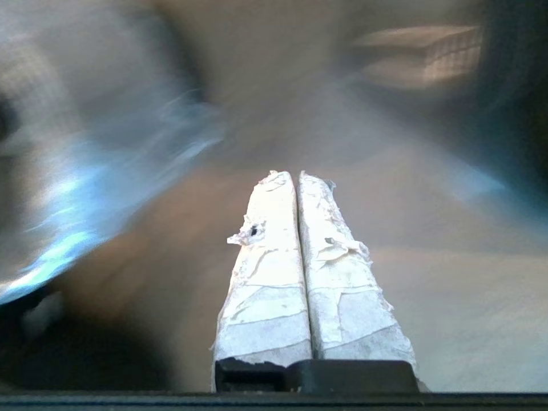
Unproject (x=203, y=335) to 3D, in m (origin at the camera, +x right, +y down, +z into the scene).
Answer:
(-0.121, 0.223, 0.625)

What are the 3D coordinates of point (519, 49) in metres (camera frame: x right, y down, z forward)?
(0.298, -0.189, 0.455)

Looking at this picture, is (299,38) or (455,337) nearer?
(299,38)

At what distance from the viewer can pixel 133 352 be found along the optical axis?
1.955 feet

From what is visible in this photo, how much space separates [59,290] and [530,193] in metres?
0.731

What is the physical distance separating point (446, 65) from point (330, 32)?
0.150 metres

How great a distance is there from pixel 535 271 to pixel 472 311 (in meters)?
0.111

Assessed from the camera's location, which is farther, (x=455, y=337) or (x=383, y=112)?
(x=455, y=337)

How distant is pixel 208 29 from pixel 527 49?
0.389 metres

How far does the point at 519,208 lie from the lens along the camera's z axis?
0.535 meters

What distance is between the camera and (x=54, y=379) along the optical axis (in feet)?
1.503

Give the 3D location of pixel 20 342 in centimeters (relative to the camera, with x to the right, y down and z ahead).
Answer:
(-36.3, 19.7, 51.1)

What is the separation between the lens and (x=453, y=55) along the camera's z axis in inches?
17.97

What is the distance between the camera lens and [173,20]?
0.445 m

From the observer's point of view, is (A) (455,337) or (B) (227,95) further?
(A) (455,337)

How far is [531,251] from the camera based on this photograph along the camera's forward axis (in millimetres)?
564

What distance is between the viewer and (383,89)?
0.473 meters

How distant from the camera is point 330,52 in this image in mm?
457

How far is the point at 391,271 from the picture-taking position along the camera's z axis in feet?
1.897

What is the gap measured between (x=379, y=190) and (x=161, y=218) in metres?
0.316

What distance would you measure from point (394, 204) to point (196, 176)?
0.931 feet
